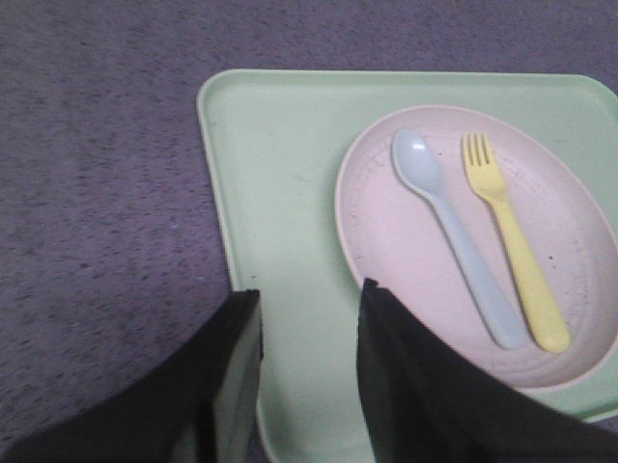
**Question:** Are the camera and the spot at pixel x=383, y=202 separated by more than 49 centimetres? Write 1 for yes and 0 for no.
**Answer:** 0

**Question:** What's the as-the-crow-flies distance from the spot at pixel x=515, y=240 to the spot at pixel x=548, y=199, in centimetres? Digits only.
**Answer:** 5.3

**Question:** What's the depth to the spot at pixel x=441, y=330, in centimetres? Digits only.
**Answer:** 28.5

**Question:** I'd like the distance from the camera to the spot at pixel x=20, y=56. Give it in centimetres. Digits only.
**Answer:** 30.7

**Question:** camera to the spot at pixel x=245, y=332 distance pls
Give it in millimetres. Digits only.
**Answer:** 98

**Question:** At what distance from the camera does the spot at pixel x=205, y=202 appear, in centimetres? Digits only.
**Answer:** 29.1

